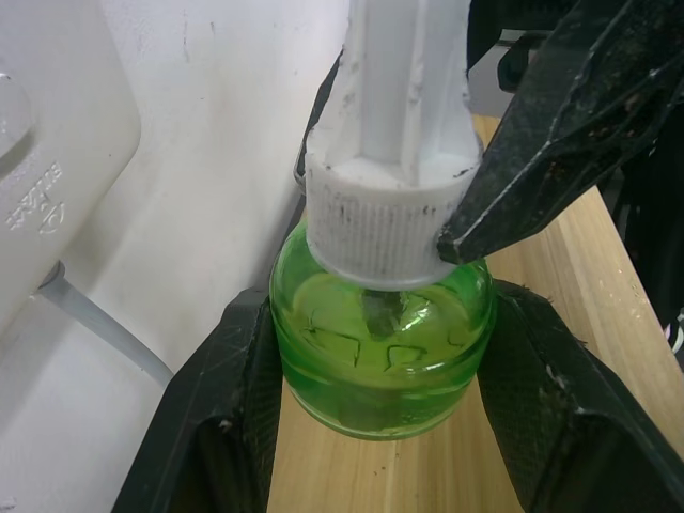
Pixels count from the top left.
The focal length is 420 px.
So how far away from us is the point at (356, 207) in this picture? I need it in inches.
~2.2 inches
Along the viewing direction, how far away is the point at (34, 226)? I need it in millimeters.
~91 millimeters
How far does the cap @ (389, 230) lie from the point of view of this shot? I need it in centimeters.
~5.6 centimeters
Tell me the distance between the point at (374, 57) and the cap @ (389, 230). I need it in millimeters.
~21 millimeters
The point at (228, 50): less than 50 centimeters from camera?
yes
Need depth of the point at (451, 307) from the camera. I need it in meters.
~0.069 meters
